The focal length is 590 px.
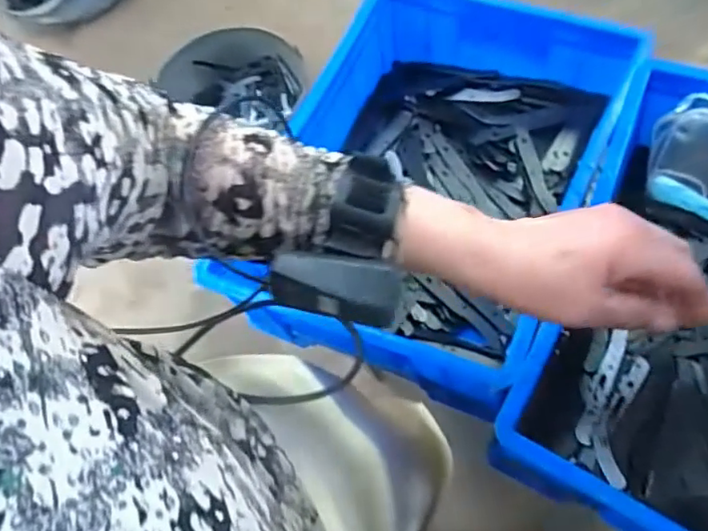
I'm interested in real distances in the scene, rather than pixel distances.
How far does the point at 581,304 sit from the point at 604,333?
0.245 metres

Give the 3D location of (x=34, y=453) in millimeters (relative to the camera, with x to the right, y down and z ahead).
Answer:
(-74, 44, 139)

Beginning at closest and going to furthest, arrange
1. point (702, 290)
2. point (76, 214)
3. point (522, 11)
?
point (76, 214)
point (702, 290)
point (522, 11)

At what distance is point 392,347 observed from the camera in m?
0.467

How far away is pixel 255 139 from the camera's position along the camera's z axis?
0.322 meters

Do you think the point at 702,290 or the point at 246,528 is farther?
the point at 702,290

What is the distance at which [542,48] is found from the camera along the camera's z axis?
64.7 centimetres

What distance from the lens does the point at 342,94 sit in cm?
66.8

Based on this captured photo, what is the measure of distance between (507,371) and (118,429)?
34.1 cm

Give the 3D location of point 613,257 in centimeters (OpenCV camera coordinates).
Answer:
(13.9, -0.4, 30.5)

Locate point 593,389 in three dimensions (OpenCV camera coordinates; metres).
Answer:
(0.215, 0.111, 0.510)

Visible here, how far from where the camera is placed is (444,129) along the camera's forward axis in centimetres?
69.0

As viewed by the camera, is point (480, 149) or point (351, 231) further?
point (480, 149)

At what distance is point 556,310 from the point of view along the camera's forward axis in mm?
314

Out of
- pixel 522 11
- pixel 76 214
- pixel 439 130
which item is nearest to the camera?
pixel 76 214

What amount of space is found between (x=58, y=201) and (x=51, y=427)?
81 mm

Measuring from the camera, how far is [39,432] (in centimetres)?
14.2

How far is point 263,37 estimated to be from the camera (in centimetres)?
142.6

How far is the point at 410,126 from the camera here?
0.697 metres

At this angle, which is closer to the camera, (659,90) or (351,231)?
(351,231)

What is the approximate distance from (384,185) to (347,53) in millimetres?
379

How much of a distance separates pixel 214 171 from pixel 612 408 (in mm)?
400

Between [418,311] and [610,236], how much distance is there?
0.972ft
